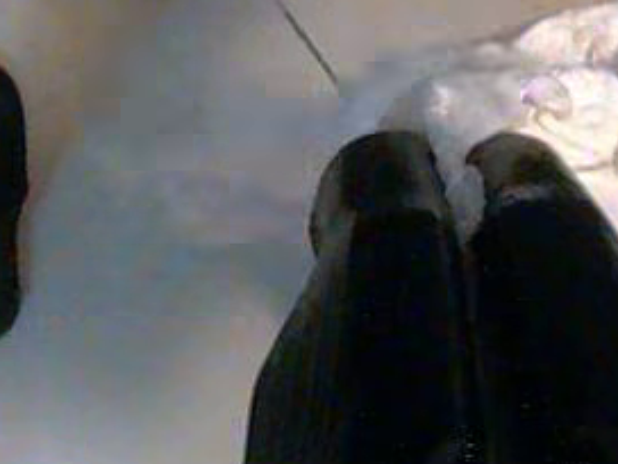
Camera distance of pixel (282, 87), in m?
roughly 0.630 metres
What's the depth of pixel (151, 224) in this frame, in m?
roughly 0.646 metres
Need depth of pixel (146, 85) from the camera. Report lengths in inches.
roughly 25.1 inches
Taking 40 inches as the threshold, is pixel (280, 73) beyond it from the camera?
nope
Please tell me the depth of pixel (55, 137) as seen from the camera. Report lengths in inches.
roughly 25.4 inches
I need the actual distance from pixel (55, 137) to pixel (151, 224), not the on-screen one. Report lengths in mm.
roughly 90 millimetres
